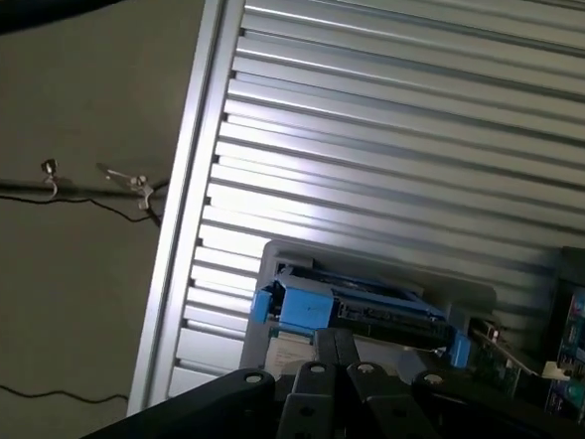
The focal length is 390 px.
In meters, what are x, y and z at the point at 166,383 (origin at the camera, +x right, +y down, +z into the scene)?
(-0.123, 0.161, 0.379)

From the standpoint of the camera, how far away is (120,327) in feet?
4.158

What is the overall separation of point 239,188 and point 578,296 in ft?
1.034

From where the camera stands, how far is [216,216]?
0.375 metres

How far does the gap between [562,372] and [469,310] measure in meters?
0.102

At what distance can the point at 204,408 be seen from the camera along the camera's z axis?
0.290 ft

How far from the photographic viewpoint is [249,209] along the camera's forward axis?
37.4 cm

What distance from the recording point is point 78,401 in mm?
1285

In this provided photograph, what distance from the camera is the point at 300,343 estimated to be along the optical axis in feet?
1.133

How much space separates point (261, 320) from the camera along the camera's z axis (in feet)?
0.663

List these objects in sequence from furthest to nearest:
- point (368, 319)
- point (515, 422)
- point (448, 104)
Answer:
1. point (448, 104)
2. point (368, 319)
3. point (515, 422)

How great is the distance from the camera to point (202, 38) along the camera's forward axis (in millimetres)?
373

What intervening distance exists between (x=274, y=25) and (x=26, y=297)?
1353 mm

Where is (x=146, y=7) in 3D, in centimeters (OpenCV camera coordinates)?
(-47.4, -68.9, 129.0)

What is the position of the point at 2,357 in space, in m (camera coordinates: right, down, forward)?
(-0.980, 0.465, 1.319)

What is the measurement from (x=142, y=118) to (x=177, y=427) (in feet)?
4.402

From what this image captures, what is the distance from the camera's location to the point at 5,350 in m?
1.317

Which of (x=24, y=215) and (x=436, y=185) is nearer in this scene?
(x=436, y=185)

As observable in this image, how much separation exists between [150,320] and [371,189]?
0.247 metres

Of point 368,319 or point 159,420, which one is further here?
point 368,319

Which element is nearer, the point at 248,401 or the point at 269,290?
the point at 248,401

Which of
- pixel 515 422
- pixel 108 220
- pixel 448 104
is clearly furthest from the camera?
pixel 108 220

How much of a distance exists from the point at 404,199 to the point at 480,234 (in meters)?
0.078
